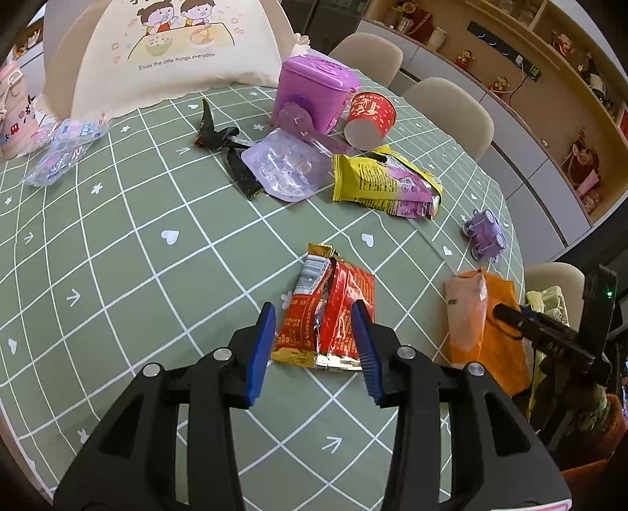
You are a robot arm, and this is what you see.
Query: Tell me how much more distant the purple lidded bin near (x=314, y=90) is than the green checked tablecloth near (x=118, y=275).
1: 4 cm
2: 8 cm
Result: 2: 8 cm
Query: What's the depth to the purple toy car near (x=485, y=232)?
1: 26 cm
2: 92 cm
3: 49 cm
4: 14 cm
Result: 1: 26 cm
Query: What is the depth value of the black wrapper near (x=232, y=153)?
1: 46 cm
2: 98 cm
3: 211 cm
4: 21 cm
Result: 4: 21 cm
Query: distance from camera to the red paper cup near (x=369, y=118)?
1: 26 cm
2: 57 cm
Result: 1: 26 cm
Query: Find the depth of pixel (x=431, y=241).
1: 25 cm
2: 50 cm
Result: 1: 25 cm
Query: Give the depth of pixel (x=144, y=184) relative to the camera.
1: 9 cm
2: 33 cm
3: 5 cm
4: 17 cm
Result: 4: 17 cm
